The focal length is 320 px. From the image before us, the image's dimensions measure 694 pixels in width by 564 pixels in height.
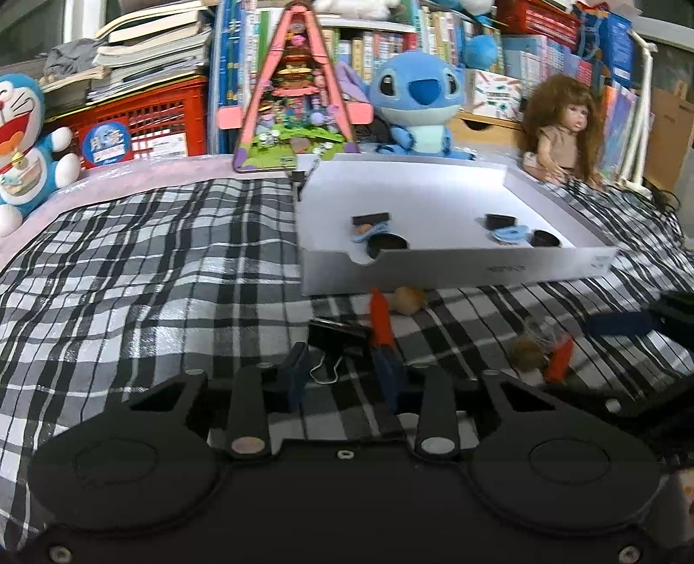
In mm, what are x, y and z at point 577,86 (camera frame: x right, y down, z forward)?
(444, -360, 420)

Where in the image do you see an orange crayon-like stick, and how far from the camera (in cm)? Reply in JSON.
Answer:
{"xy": [381, 319], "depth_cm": 18.8}

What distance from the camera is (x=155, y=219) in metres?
0.279

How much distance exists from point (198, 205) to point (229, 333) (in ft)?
0.601

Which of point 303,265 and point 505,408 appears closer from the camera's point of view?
point 505,408

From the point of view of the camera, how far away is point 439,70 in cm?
38.2

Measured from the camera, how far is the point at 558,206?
0.315 metres

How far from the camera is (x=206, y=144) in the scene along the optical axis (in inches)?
18.41

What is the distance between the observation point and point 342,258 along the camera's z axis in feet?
0.622

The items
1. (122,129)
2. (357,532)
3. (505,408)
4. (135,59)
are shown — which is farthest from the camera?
(122,129)

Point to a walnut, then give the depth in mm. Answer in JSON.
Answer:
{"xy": [410, 299], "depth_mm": 196}

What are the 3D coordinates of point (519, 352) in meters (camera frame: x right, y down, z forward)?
(0.099, 0.044, 0.162)

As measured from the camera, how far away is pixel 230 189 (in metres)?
0.338

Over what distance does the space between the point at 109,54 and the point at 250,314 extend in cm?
50.3

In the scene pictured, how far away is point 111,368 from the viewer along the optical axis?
141 millimetres

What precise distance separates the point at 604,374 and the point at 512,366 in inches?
2.96

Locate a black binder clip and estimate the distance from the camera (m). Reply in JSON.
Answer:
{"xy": [338, 334], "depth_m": 0.167}

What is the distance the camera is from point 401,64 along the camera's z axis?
0.388 metres

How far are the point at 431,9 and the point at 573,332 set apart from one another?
628mm

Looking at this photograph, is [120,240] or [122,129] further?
[122,129]
